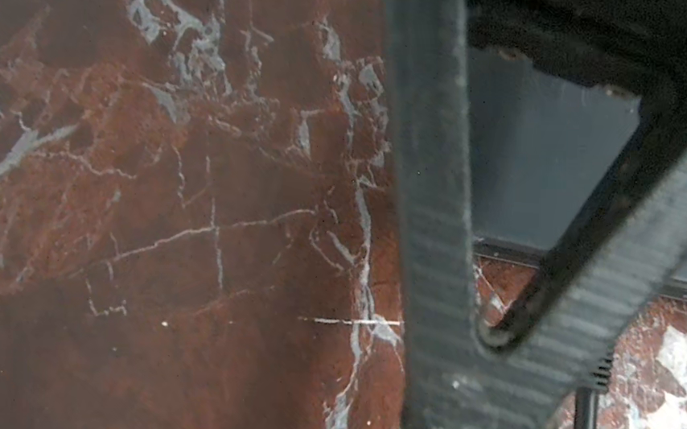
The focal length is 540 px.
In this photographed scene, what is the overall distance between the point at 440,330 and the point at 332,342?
0.100 metres

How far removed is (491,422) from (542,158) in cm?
9.8

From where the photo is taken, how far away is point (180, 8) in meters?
0.220

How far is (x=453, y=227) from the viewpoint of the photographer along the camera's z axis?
6.6 centimetres

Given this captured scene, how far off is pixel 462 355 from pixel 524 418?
0.012 metres

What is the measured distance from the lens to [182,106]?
20.3 cm

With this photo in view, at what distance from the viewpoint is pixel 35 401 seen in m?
0.172

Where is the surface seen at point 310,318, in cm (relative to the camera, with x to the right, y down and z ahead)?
(-0.9, 3.0, 16.8)

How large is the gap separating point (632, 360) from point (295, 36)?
0.507 ft

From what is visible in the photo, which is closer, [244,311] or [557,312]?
[557,312]

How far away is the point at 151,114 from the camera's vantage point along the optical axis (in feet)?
0.669

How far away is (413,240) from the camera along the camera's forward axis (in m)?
0.068

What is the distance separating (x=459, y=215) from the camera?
6.6 centimetres

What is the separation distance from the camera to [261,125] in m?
0.196

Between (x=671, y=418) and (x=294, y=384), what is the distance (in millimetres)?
111

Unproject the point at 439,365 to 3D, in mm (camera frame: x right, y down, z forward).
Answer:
(13, 19, 68)

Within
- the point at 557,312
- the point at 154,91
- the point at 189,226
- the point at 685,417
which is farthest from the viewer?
the point at 154,91

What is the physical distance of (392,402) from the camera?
0.154 metres

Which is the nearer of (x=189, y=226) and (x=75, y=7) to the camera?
(x=189, y=226)

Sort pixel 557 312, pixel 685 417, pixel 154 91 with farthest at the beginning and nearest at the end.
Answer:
pixel 154 91, pixel 685 417, pixel 557 312

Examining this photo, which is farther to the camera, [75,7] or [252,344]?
[75,7]

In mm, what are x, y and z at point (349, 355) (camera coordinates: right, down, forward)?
(3, 40, 162)
